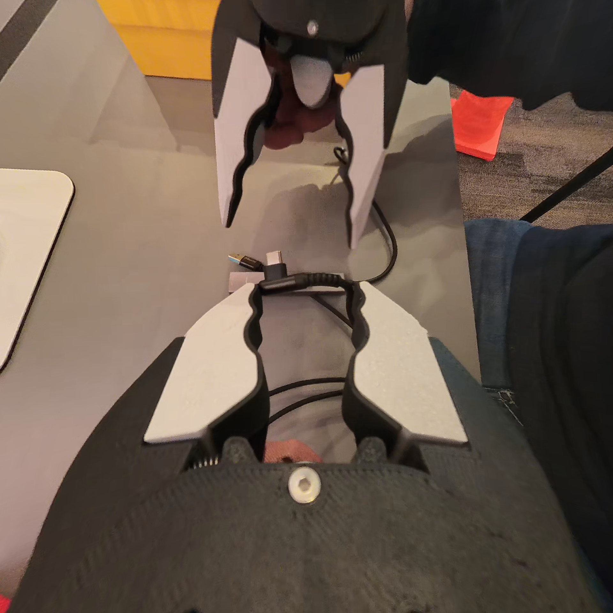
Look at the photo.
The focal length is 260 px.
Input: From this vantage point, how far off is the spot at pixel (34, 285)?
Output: 23.9 cm
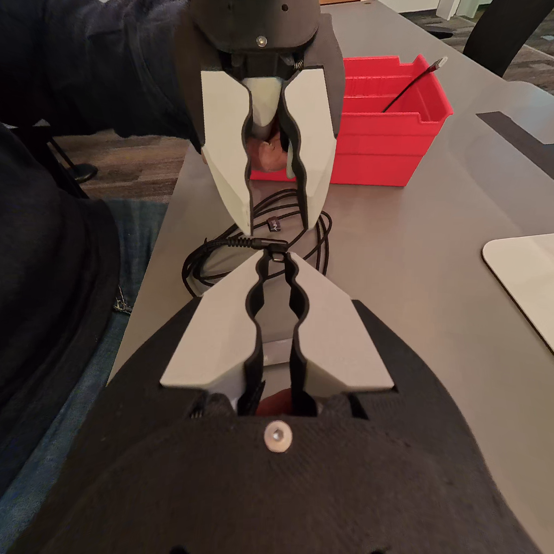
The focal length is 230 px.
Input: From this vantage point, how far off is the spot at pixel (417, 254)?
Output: 28.2 cm
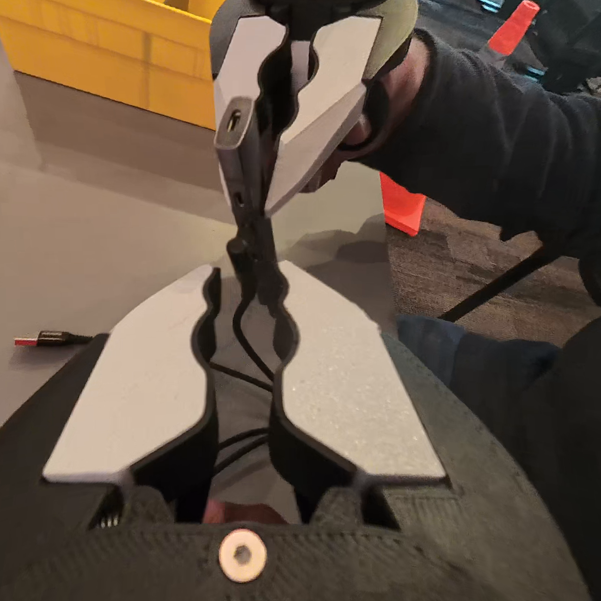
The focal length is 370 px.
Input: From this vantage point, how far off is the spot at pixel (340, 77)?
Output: 15.2 cm
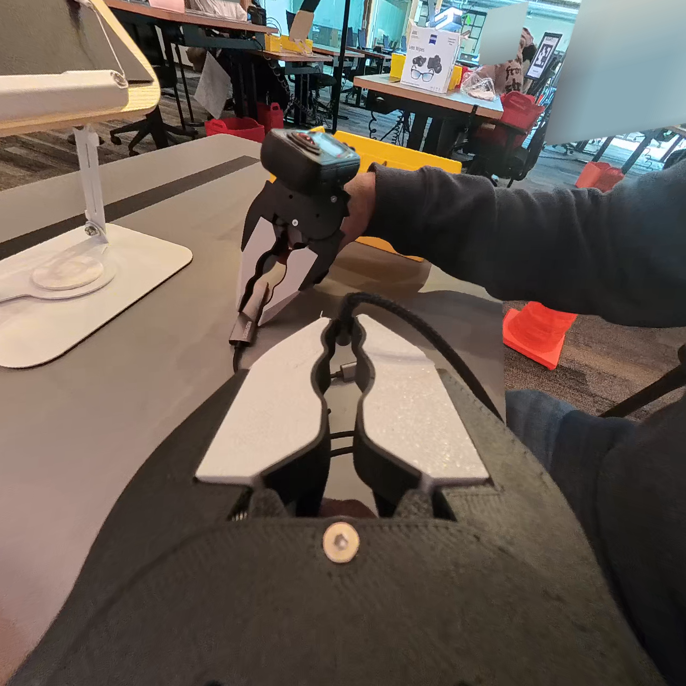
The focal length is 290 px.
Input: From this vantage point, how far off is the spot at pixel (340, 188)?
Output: 26.5 cm
